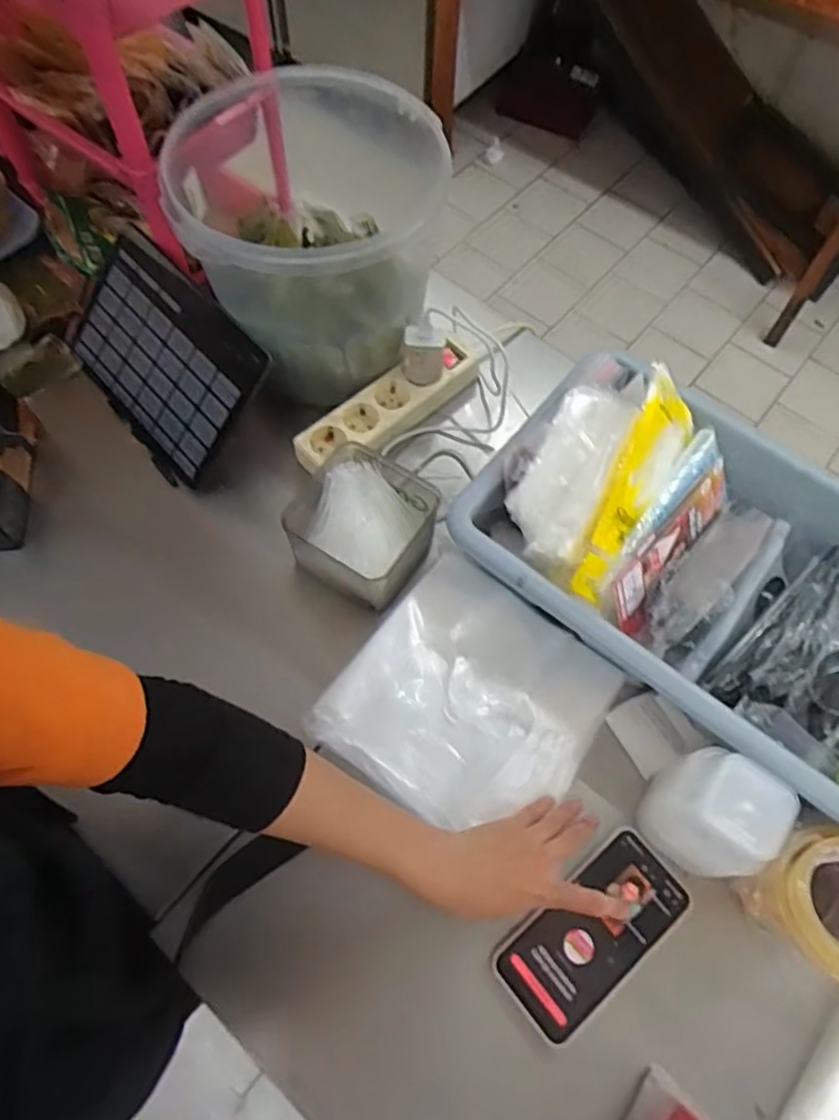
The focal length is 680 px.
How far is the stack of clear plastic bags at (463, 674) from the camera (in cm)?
59.8
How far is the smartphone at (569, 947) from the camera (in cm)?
54.5
